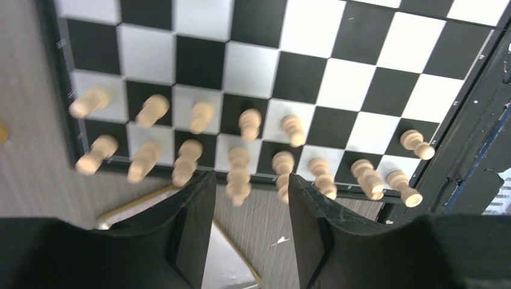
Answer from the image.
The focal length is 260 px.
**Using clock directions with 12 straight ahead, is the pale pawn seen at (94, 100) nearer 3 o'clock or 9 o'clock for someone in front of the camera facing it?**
3 o'clock

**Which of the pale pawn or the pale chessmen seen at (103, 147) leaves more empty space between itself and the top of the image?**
the pale chessmen

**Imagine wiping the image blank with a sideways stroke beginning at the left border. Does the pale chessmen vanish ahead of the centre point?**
yes

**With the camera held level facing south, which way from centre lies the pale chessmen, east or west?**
east

